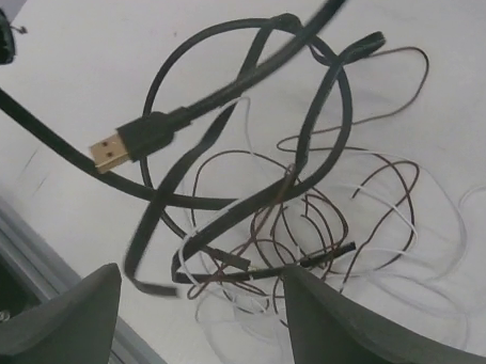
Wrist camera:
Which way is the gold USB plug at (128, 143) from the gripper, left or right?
Left, as far as I can tell.

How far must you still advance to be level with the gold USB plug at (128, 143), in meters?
0.043m more.

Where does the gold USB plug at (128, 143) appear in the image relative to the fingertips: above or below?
The gold USB plug at (128, 143) appears above the fingertips in the image.

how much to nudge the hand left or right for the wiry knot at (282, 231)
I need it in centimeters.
6.7cm to the right or so.

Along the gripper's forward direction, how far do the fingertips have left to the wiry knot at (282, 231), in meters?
The wiry knot at (282, 231) is 0.138m ahead.

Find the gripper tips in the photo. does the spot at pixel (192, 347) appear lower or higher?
In the photo, the spot at pixel (192, 347) appears lower than the gripper tips.

